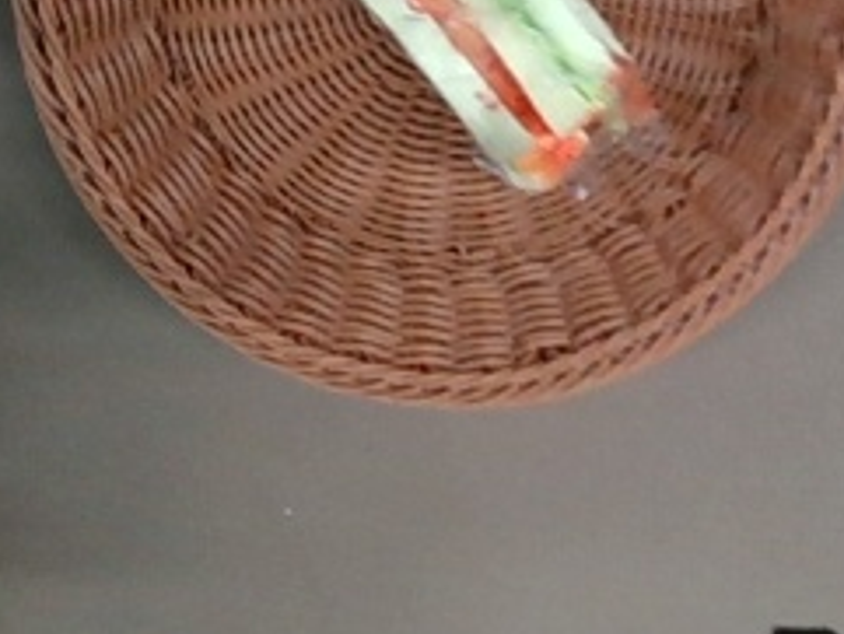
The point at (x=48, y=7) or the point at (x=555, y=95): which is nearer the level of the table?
point at (x=48, y=7)
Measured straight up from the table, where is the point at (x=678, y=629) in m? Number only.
0.000
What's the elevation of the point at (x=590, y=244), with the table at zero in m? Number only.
0.016
